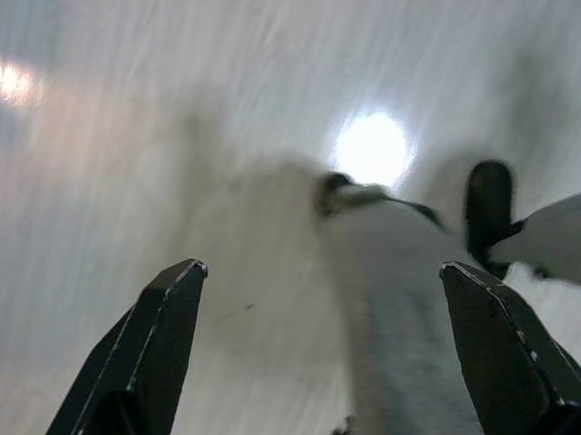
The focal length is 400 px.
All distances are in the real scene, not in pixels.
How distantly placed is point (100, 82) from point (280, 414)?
0.603 meters

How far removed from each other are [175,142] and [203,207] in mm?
104

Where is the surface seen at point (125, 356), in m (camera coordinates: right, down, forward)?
(-0.029, 0.025, 0.071)

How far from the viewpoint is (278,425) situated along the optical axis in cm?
68.1

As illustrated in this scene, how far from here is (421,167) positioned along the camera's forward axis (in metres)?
0.583

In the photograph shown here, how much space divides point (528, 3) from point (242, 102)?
409mm

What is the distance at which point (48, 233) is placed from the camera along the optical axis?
24.94 inches

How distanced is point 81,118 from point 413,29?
0.501m

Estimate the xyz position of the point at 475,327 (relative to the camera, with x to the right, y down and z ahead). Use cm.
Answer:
(4.3, 2.6, 9.2)

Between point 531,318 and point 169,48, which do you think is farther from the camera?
point 169,48

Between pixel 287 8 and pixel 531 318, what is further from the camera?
pixel 287 8

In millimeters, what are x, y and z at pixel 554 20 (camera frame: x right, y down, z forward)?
(354, -265, 527)

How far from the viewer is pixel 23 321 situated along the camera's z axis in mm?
654

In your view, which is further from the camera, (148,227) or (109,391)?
(148,227)

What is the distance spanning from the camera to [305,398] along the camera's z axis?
0.665m

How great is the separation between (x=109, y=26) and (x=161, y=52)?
0.087 m

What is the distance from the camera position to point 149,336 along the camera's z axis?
7.5cm

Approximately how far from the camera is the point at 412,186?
1.931 feet

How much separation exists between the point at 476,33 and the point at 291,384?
23.70 inches

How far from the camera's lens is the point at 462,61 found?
0.551 m

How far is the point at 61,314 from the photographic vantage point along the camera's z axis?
2.130 ft
